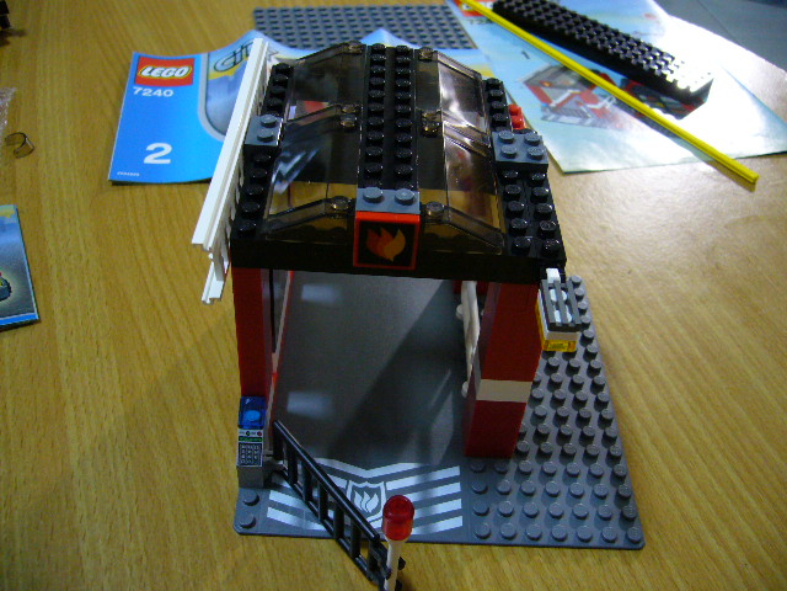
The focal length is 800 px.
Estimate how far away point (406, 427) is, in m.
0.290
